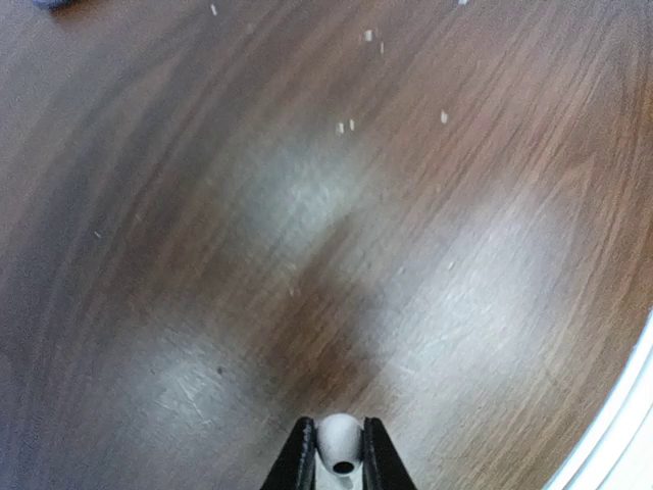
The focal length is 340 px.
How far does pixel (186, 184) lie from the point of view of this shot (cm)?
12.6
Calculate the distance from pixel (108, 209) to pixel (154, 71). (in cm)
6.6
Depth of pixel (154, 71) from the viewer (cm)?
12.7
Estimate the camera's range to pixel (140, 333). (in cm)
12.4
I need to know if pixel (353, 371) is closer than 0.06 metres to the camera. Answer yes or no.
No.
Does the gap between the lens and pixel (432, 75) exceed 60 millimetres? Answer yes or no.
Yes.
